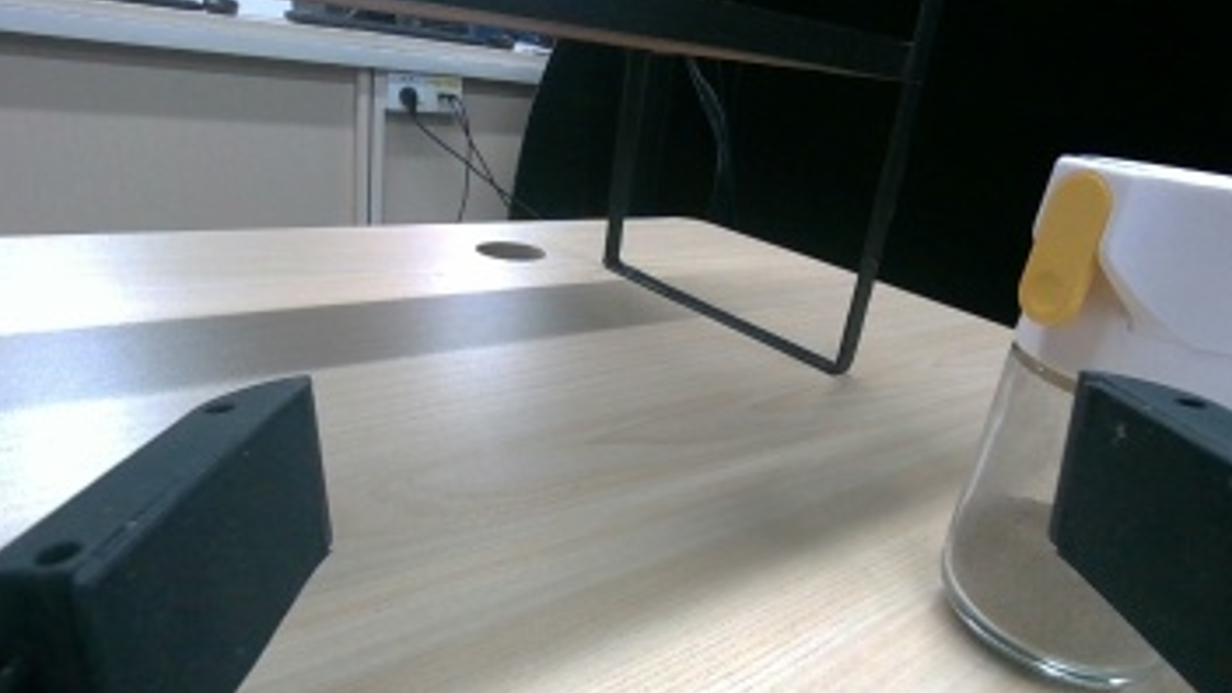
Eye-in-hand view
To slide the yellow button at (1076, 208) away from the centre of the photo, which side of it should you push on, left or right?
(a) right
(b) left
(b) left
In a left-to-right mirrored copy of this picture, which half holds the white cap at (1191, 288): right or left?
(a) left
(b) right
(a) left
If this photo were printed on thin paper and viewed from the printed side, on which side would the white cap at (1191, 288) be: right or left?
(a) right
(b) left
(a) right
